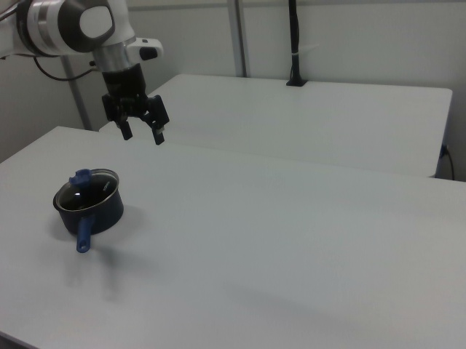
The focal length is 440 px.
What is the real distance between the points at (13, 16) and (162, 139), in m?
0.341
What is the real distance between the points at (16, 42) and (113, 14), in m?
0.168
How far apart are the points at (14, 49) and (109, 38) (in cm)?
15.7
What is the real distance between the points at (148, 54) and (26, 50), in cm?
20.8
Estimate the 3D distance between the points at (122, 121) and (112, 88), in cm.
11.0
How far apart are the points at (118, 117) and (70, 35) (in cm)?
24.4
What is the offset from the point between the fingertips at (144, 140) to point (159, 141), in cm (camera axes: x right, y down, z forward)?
3.7, 0.4, -3.4
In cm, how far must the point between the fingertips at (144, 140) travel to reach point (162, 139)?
5.6
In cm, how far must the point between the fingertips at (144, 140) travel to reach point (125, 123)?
5.7
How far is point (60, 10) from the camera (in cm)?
68.9
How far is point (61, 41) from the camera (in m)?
0.708
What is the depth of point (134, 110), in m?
0.880
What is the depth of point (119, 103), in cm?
90.6
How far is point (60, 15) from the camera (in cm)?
68.9
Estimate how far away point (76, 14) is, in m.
0.696
